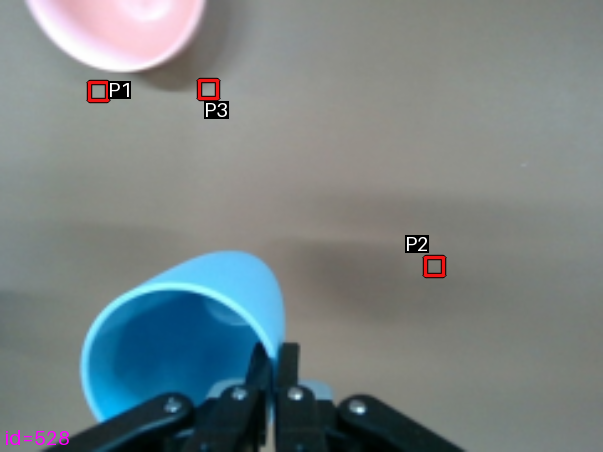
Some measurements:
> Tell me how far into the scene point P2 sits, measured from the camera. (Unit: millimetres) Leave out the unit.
383
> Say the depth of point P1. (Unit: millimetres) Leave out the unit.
349
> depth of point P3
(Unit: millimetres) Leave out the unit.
346
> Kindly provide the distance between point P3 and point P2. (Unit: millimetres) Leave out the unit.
278
